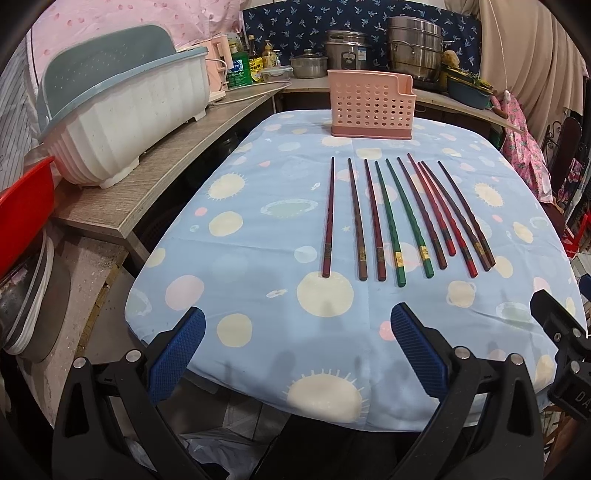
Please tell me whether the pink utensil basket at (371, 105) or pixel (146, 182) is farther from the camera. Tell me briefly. the pink utensil basket at (371, 105)
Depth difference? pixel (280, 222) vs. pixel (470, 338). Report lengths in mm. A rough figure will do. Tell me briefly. Close to 130 mm.
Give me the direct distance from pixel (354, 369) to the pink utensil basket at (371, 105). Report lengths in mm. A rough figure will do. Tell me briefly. I'd say 453 mm.
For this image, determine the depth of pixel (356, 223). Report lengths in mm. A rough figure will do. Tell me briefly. Looks like 269 mm.
